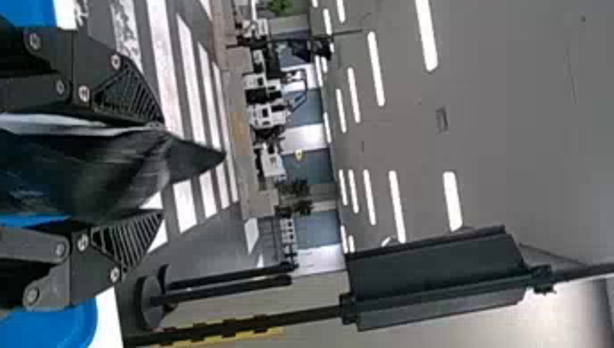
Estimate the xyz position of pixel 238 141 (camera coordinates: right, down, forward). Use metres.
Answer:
(-1.154, -0.540, 6.409)

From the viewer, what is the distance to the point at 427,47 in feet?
13.612

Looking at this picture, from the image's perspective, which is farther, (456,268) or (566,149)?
(566,149)

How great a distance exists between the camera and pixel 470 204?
12.356ft

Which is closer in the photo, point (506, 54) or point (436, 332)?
point (436, 332)

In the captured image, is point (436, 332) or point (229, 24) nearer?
point (436, 332)

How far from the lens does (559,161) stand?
97.19 inches

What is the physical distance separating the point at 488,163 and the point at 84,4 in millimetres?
3136

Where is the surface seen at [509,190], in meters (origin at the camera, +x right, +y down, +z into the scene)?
(1.568, 0.123, 3.074)

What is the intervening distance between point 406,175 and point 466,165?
191.4 cm

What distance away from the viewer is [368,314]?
4.976ft

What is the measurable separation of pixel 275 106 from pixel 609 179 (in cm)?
693.6

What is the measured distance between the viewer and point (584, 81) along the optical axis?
2.165 meters

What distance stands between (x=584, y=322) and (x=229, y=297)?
2.065m

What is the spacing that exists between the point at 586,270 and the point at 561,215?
46.50 inches

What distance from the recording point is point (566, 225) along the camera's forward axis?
250.5cm

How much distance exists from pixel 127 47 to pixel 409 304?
2.285 m

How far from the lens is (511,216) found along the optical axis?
3097 mm

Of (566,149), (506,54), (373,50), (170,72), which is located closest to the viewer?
(566,149)

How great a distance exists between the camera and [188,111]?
3695mm

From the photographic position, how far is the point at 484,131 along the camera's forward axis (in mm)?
3285

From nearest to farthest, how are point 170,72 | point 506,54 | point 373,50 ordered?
point 506,54 < point 170,72 < point 373,50

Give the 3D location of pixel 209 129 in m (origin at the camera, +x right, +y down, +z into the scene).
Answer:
(-1.160, -0.533, 4.535)
